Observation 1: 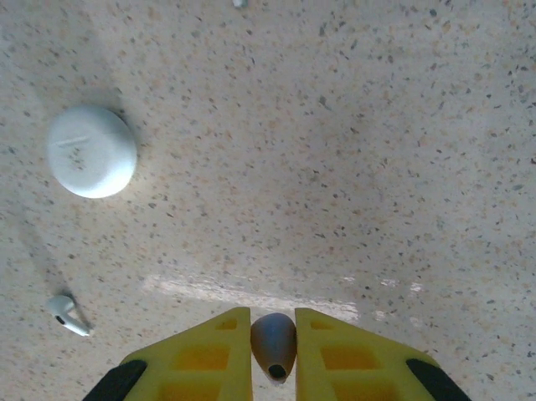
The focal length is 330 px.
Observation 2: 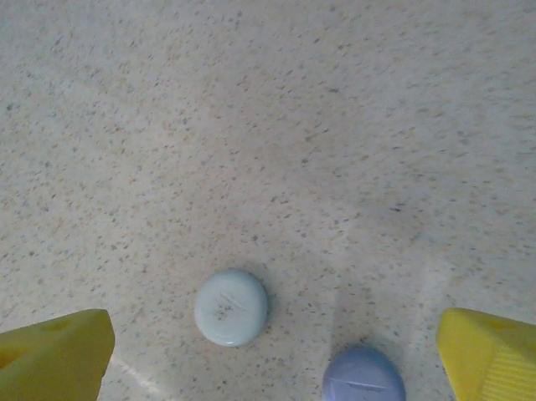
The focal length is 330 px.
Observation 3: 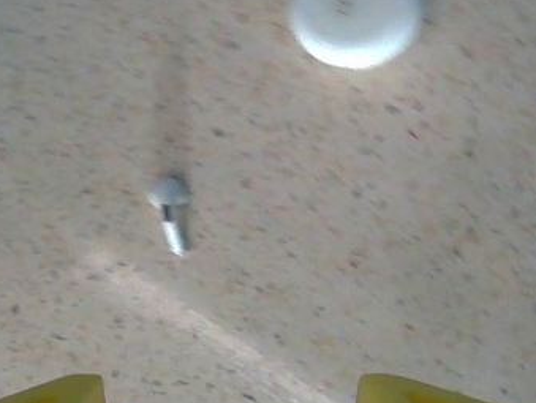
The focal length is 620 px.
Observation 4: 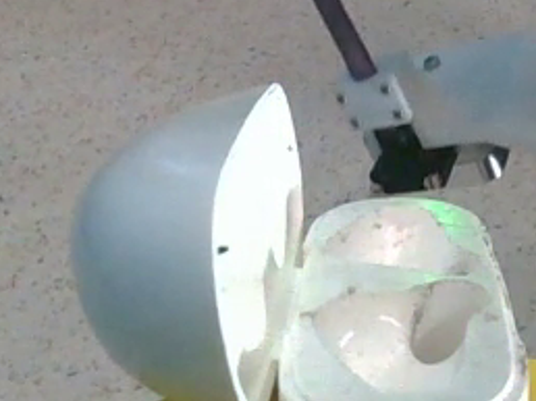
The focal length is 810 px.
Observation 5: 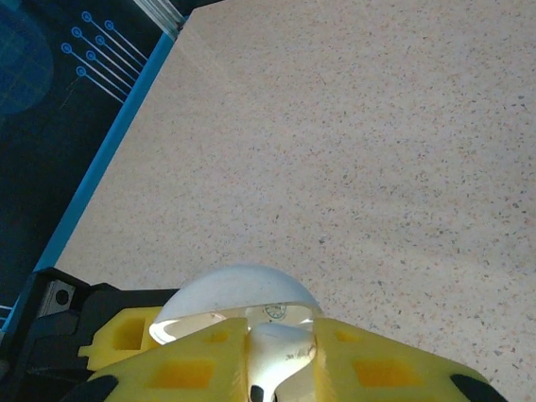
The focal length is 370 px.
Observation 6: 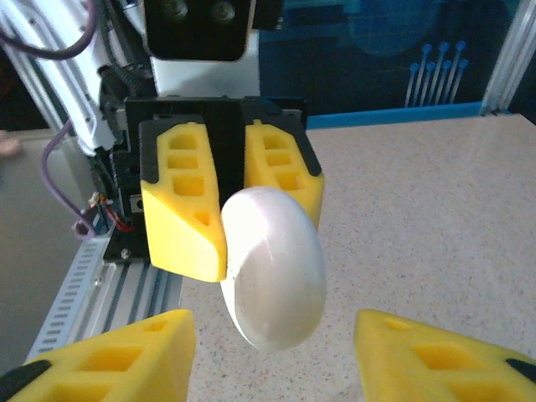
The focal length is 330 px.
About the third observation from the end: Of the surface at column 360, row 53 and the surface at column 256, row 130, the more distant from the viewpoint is the surface at column 360, row 53.
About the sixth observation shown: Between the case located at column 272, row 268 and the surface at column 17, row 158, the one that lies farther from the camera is the surface at column 17, row 158.
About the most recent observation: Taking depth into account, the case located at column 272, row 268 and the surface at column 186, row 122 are 83 millimetres apart.
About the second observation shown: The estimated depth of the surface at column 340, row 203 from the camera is 235 millimetres.
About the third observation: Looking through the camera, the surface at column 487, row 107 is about 226 millimetres away.
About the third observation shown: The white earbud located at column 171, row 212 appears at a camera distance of 256 millimetres.
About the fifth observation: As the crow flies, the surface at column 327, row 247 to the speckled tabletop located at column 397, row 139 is 131 millimetres.
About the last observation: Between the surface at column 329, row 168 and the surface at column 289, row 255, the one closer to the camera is the surface at column 289, row 255.
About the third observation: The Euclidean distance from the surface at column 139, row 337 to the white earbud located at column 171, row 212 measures 62 millimetres.
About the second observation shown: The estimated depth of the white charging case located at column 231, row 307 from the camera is 211 millimetres.
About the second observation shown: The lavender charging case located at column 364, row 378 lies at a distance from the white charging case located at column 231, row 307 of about 90 millimetres.
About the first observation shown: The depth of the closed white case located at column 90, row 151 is 166 millimetres.
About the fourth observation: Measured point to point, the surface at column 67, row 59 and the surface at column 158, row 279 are 483 millimetres apart.
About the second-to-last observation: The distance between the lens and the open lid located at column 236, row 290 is 96 millimetres.
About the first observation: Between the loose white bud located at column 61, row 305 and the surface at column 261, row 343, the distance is 184 millimetres.
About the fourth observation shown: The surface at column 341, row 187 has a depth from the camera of 421 millimetres.
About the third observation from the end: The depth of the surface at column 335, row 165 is 432 millimetres.
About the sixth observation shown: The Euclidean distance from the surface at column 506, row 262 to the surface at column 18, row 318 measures 653 millimetres.
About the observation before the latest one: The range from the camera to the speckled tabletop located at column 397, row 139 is 370 millimetres.
